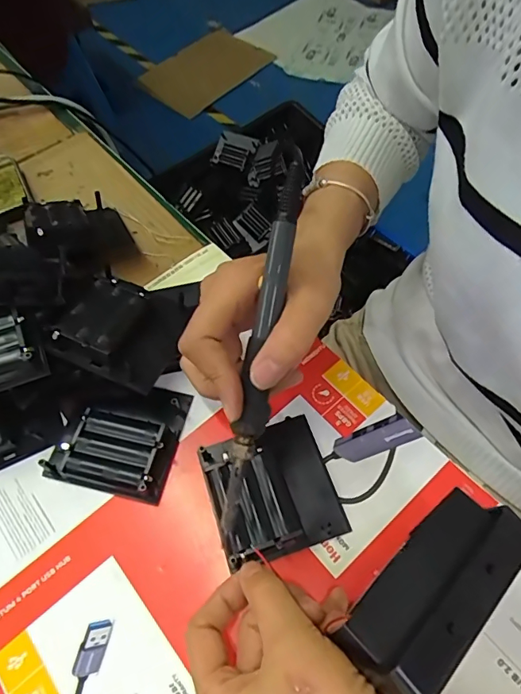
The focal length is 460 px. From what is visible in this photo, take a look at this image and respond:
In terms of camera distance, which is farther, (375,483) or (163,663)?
(375,483)

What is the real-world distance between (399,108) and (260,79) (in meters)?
1.74

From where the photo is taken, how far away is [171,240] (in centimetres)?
40.8

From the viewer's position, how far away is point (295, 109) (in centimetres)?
100.2

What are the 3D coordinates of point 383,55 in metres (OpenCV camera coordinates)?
(0.094, -0.223, 0.354)

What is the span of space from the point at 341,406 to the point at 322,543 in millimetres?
91

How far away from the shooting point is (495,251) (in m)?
0.25

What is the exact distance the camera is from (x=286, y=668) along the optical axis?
0.625 feet

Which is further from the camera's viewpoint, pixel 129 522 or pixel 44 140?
pixel 44 140

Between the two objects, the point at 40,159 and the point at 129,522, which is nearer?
the point at 129,522

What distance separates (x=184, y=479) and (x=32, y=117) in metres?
0.42

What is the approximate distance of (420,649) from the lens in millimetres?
172

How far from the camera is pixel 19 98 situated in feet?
1.62

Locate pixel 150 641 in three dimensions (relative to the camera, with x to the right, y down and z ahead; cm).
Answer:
(-6.3, 16.8, 26.4)

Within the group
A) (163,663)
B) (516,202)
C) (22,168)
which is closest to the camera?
(516,202)

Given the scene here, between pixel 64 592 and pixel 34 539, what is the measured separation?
0.129 feet

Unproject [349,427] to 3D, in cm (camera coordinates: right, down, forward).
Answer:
(6.1, 5.6, 32.1)

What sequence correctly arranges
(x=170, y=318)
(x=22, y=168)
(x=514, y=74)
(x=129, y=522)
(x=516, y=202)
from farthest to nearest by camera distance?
(x=22, y=168)
(x=170, y=318)
(x=129, y=522)
(x=516, y=202)
(x=514, y=74)

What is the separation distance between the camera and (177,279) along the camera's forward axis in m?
0.39

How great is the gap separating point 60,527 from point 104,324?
0.438ft

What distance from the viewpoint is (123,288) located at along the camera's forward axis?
1.065 ft

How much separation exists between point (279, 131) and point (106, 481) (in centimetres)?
87.5

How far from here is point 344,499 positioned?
296 mm
